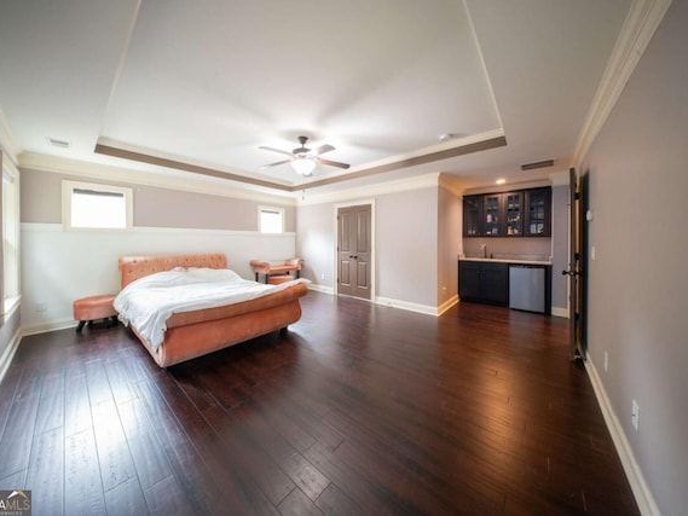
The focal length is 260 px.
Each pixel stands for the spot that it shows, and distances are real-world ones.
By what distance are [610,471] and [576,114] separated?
271 centimetres

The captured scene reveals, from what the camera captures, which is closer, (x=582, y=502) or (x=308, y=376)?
(x=582, y=502)

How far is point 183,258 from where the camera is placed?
4.72 metres

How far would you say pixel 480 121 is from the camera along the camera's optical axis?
2.85 metres

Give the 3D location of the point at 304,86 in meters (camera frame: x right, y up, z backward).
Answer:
(-0.34, 1.46, -2.21)

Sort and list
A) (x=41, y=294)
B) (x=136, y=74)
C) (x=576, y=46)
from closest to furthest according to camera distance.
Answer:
1. (x=576, y=46)
2. (x=136, y=74)
3. (x=41, y=294)

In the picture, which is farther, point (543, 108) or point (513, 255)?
point (513, 255)

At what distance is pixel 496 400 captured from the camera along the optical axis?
2.09 metres

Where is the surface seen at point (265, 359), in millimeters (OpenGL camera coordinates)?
(-859, -1103, -2817)

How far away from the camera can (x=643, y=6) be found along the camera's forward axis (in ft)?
4.24

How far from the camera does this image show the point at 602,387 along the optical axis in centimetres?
206

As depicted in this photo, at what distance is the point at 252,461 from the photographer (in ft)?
4.97

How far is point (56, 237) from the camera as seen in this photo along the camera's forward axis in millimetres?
3633

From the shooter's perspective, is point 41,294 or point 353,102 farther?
point 41,294

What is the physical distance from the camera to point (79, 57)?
1644mm

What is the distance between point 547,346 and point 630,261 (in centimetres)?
200

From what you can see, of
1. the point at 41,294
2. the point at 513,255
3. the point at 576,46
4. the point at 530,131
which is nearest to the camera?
the point at 576,46

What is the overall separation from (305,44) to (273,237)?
5.00 meters

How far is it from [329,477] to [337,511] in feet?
0.61

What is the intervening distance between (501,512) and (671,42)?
224 cm

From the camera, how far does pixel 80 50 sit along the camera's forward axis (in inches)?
62.2

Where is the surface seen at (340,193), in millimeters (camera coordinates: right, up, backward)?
(-92, 1436, -5835)

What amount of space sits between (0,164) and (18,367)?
6.48 feet
